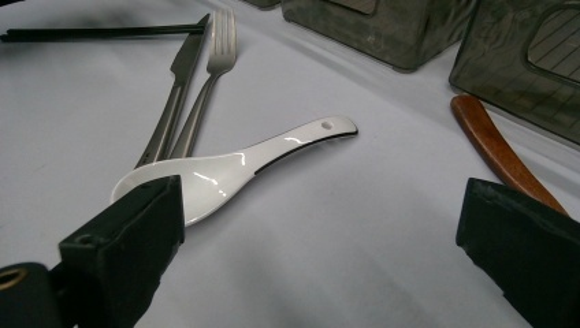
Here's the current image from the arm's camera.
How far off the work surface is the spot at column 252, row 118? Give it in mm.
0 mm
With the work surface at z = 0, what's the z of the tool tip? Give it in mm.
37 mm
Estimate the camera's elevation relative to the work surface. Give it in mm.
128 mm
